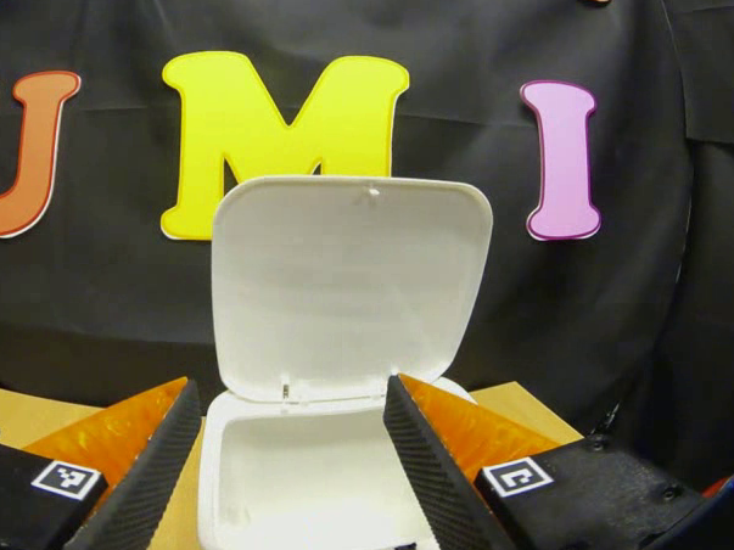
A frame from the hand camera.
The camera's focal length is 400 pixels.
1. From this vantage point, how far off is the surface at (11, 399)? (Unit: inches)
I'd say 15.7 in.
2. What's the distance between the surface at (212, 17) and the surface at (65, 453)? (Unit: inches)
Roughly 22.2 in.
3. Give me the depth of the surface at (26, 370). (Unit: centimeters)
42.4 cm.
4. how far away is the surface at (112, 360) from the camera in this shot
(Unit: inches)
18.2 in, roughly.
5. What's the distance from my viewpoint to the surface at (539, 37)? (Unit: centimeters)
50.4 cm or so.
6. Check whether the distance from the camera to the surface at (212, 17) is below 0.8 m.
Yes.
